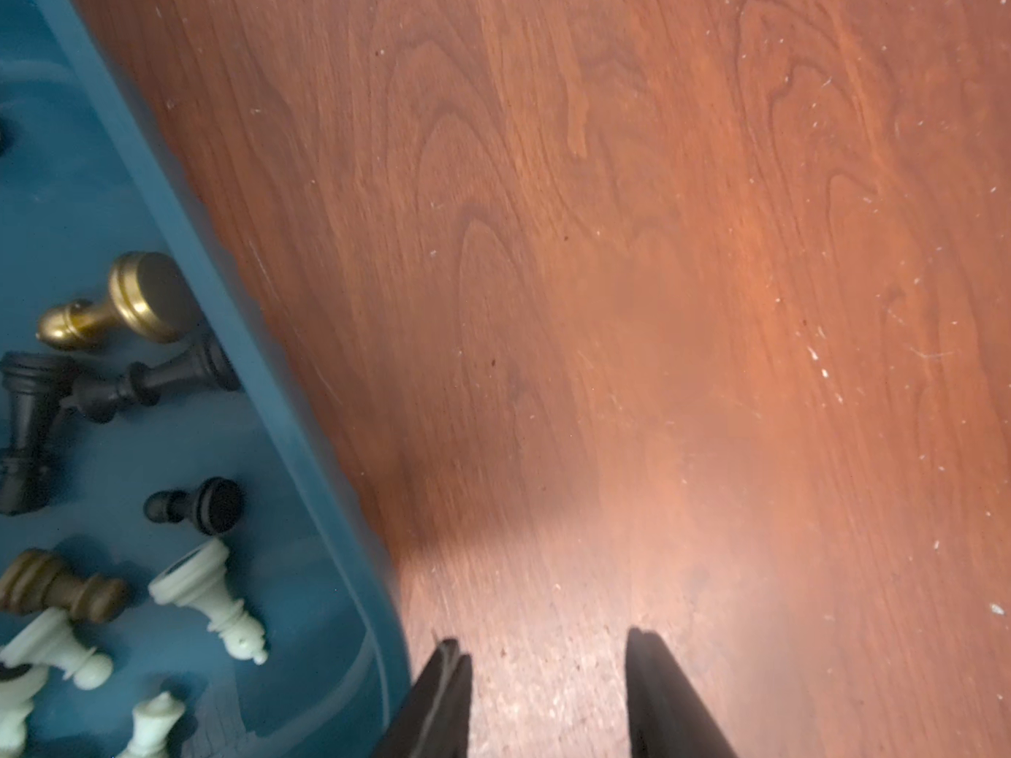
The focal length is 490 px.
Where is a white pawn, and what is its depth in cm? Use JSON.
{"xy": [45, 645], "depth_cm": 13.7}
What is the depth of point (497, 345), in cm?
17.5
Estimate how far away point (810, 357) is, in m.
0.192
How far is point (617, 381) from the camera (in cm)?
18.0
